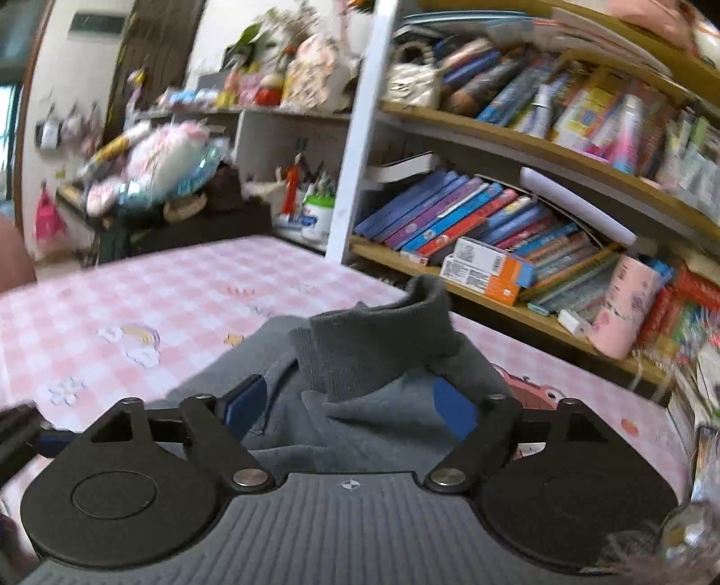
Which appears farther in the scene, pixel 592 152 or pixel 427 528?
pixel 592 152

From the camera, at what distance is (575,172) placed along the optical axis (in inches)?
18.42

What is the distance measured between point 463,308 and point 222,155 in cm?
57.1

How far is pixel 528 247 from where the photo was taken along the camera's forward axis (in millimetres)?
522

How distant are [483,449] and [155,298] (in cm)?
42.2

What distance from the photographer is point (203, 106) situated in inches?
31.93

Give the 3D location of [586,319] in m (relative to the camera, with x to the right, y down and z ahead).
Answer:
(0.417, 0.033, 0.485)

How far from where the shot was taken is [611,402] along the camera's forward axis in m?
0.36

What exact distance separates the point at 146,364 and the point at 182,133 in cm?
51.2

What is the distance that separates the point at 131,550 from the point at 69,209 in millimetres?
1142

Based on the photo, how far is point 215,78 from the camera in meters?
0.96

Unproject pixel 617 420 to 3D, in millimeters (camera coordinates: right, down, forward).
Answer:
(363, 162, 324)

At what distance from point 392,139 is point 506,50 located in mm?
306

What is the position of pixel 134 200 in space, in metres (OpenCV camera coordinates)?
(-0.396, -0.185, 0.511)

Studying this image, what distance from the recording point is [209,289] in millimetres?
436

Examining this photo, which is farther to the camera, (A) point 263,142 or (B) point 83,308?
(A) point 263,142

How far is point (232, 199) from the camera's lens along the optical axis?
64.6cm

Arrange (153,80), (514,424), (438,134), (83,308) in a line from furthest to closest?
(153,80)
(438,134)
(83,308)
(514,424)

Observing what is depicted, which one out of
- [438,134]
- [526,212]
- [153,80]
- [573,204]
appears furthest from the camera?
[153,80]

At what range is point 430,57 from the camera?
47.6 cm

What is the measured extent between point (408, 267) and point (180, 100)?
2.989ft

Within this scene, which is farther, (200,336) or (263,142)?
(263,142)

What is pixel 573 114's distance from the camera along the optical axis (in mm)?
416
